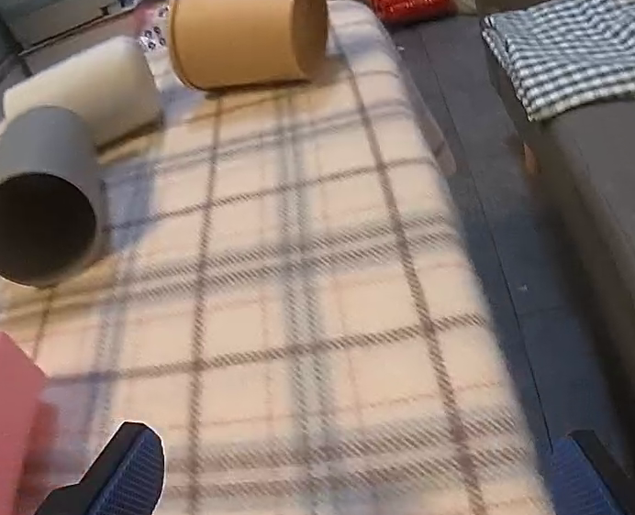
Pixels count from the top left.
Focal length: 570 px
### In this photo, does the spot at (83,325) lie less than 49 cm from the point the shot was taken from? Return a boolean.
True

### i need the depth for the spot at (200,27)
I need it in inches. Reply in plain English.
The spot at (200,27) sits 13.6 in from the camera.

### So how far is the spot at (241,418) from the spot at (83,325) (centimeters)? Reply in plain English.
A string stretched from the spot at (241,418) to the spot at (83,325) would measure 10.8 cm.

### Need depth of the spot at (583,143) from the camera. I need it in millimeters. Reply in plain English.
Seen from the camera, the spot at (583,143) lies at a depth of 578 mm.

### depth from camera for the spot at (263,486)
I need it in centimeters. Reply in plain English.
The z-distance from the camera to the spot at (263,486) is 18.0 cm.

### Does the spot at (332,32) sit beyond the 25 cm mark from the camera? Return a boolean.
True

